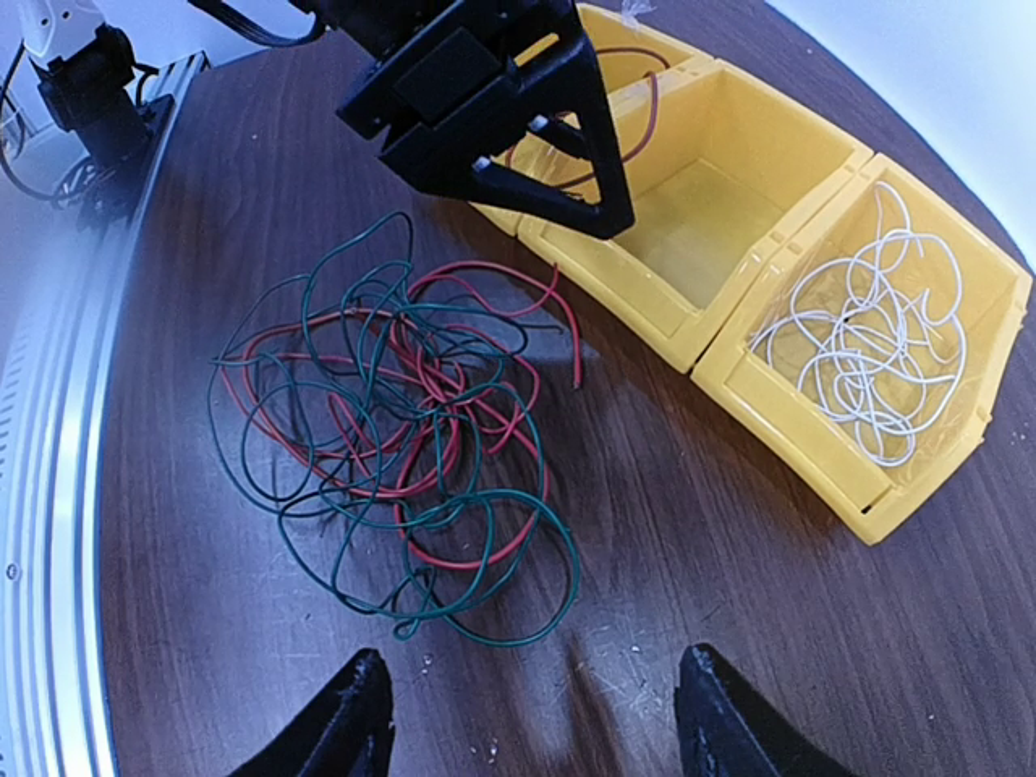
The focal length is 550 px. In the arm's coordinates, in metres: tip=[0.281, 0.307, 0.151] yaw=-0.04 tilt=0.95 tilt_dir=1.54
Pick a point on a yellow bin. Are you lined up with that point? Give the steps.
Yellow bin: at (871, 497)
Going straight down, the gripper lands at: (538, 681)
Offset right in the picture ≈ 0.147 m
Offset up in the picture ≈ 0.061 m
Picture right, in the arm's axes = (cos(yaw), sin(yaw)) = (cos(-0.04), sin(-0.04)) = (0.999, -0.040)
Picture up, in the arm's axes = (-sin(yaw), cos(yaw)) = (0.040, 0.999)
Move = offset right · picture right + offset up · picture up = 0.147 · (0.999, -0.040) + 0.061 · (0.040, 0.999) = (0.149, 0.055) m
Target = tip + move = (0.281, 0.307) + (0.149, 0.055) = (0.430, 0.362) m
Distance to move = √(0.149² + 0.055²) = 0.159 m
Lined up (within 0.02 m)? 0.159 ≥ 0.02, so no
